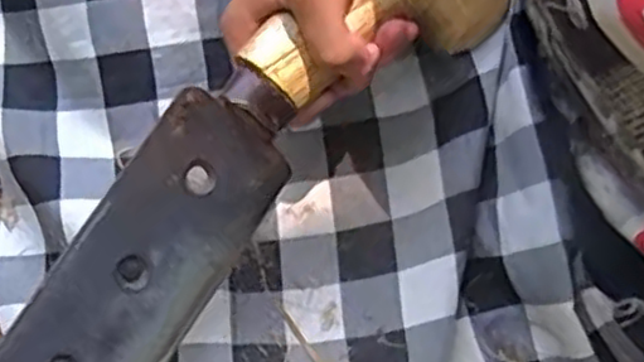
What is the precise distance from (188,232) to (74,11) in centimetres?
15.4

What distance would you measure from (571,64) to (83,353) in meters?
0.252

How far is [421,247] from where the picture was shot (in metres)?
0.426

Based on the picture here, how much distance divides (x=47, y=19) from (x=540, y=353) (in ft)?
1.027

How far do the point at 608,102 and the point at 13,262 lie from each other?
12.41 inches

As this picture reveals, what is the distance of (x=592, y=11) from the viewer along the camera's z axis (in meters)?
0.346

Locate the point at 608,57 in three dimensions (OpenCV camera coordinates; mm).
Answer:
(116, -50, 357)

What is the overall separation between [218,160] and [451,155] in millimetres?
128

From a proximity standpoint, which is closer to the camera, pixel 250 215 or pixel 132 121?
pixel 250 215

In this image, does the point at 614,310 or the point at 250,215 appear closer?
the point at 250,215

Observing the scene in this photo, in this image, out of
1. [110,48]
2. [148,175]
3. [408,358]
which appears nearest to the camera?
[148,175]

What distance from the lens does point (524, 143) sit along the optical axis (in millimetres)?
423

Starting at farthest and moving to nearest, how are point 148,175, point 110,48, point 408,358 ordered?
1. point 110,48
2. point 408,358
3. point 148,175

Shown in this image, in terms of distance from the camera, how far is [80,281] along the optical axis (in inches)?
13.74

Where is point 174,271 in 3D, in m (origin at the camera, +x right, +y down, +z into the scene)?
(-0.067, 0.041, 0.366)

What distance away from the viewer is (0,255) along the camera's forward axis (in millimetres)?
450

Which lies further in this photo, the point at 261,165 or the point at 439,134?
the point at 439,134

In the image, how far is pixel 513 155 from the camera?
0.427m

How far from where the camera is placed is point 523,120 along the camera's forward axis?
424mm

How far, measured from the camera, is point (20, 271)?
0.446 meters

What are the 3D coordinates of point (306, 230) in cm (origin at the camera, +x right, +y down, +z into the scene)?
(-0.9, 2.6, 44.4)

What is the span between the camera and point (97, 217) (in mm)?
352

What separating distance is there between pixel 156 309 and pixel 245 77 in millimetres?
113
